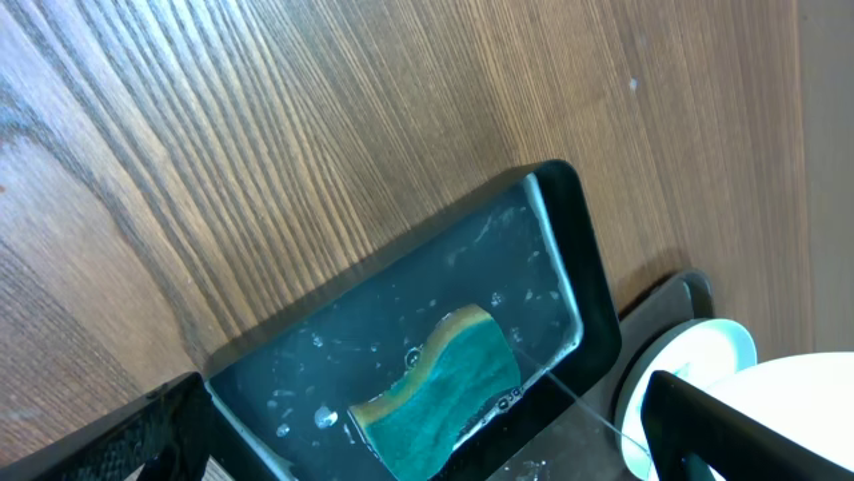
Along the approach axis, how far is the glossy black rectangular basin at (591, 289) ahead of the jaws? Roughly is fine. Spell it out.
Two hundred fifteen millimetres.

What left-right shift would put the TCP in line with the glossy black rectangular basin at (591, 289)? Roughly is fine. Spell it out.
One hundred twenty-seven millimetres right.

